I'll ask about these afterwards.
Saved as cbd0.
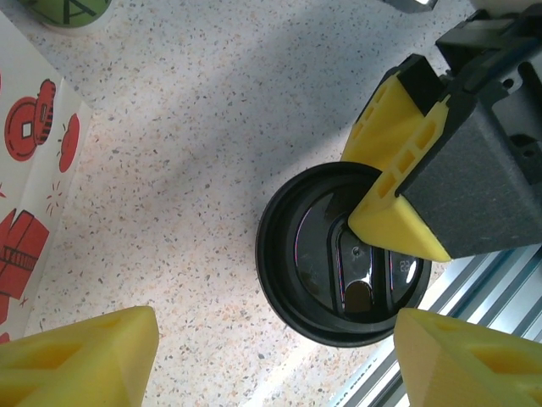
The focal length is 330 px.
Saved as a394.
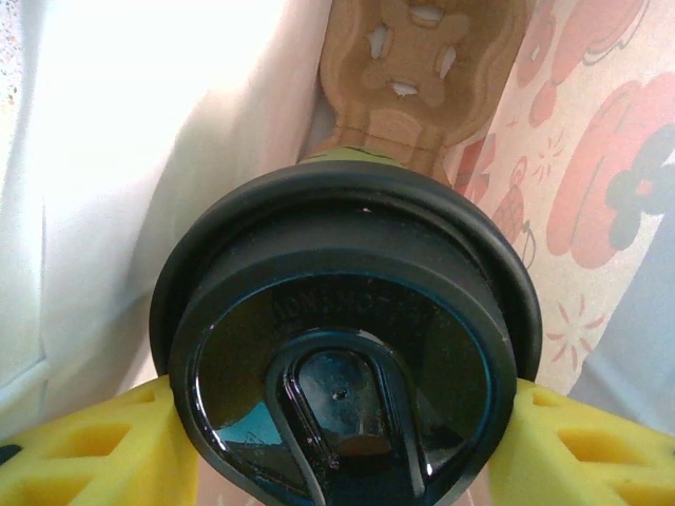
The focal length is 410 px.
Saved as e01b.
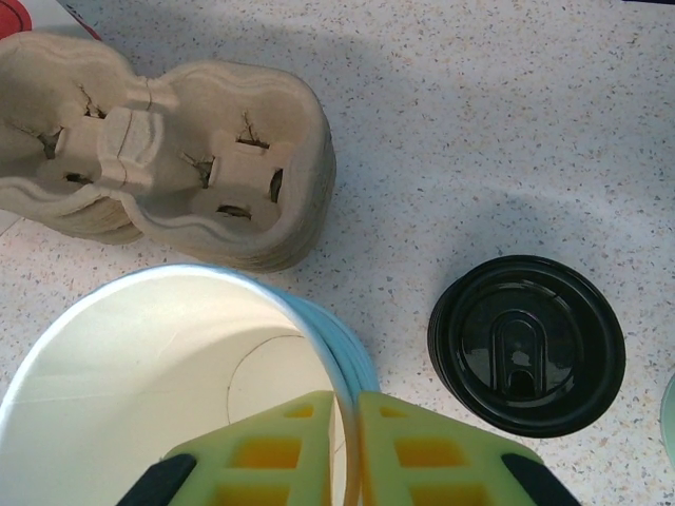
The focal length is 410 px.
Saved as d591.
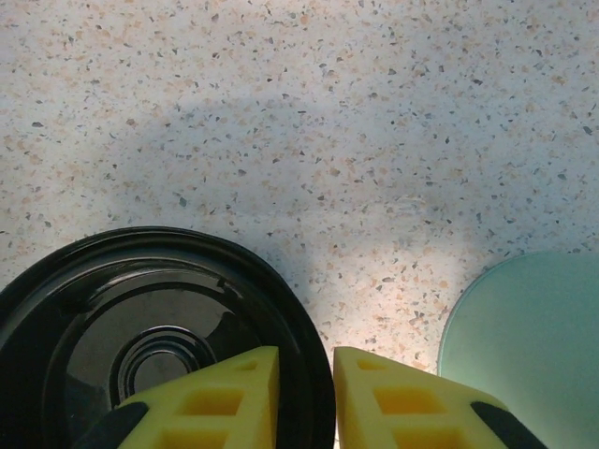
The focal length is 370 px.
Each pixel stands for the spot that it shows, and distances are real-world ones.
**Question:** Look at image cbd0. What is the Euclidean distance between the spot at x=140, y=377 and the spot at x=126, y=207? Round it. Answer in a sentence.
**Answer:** They're about 19 cm apart.

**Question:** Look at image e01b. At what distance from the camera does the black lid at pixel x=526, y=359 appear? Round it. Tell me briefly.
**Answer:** Roughly 22 cm from the viewpoint.

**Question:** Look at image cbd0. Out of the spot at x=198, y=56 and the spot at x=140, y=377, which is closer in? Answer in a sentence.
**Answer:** The spot at x=140, y=377 is nearer the lens.

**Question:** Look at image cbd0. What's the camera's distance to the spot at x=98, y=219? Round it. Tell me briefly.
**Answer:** Maybe 24 cm.

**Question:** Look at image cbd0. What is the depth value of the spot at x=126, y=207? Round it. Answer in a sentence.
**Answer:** That's 25 cm.

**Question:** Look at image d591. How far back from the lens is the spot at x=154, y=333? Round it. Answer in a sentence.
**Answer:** It's roughly 10 cm from the lens.

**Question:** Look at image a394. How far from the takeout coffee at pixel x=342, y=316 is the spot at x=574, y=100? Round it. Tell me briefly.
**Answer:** 14 cm or so.

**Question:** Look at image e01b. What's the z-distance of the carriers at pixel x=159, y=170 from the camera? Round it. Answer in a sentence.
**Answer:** The depth is 23 cm.

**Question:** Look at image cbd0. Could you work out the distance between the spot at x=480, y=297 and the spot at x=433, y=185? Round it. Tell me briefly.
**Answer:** approx 24 cm

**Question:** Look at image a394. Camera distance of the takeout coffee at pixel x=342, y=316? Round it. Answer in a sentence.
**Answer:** I'd estimate 8 cm.

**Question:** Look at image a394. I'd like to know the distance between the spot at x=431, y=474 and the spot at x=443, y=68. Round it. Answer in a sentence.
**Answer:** My estimate is 25 cm.

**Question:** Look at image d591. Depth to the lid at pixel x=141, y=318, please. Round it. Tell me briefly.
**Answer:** 10 cm, roughly.

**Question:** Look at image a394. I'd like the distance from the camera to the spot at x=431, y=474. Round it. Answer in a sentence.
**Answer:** It's about 9 cm away.

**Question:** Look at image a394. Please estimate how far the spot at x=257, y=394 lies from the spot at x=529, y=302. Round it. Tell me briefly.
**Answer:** Around 6 cm, point to point.

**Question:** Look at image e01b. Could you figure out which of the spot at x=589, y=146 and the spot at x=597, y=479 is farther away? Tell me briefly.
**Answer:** The spot at x=589, y=146, I'd say.

